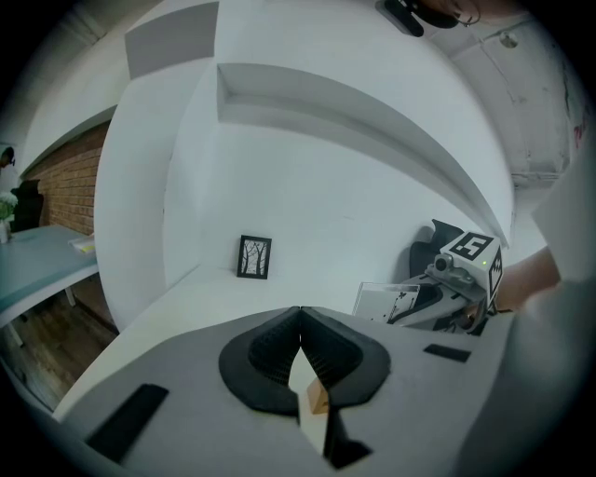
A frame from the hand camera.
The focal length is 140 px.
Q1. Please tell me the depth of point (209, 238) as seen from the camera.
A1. 474 mm

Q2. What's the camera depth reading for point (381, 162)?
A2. 536 mm

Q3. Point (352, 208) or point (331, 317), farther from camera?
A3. Point (352, 208)

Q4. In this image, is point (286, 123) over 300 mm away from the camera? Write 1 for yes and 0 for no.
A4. 1

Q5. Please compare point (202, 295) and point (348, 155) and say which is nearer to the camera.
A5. Point (202, 295)

